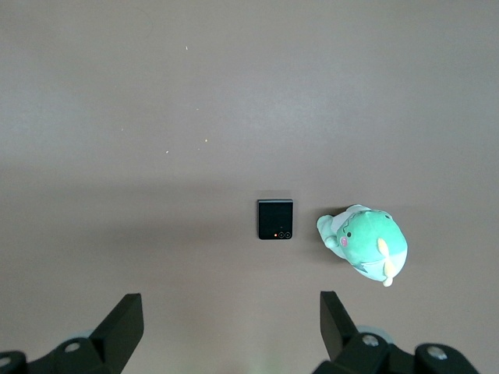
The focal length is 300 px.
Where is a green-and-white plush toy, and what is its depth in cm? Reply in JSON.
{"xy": [364, 235], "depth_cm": 46.1}
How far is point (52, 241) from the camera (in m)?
0.629
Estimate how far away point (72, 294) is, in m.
0.648
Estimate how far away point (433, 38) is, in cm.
58.0
